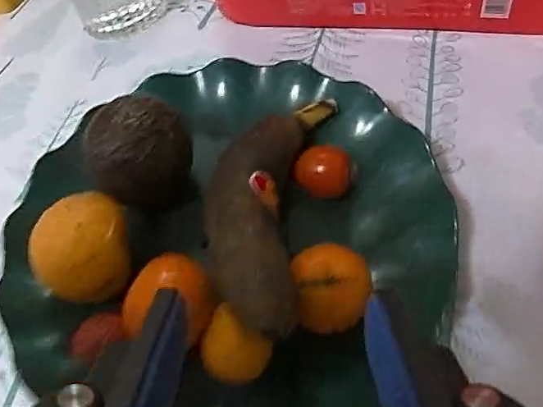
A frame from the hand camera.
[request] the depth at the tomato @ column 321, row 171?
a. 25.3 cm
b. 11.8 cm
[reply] a
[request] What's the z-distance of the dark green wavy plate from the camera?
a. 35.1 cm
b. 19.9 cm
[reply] b
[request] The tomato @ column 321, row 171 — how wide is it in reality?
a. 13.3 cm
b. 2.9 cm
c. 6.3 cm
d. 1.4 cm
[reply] b
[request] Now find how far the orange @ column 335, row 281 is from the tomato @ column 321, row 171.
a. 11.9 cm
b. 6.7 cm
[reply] b
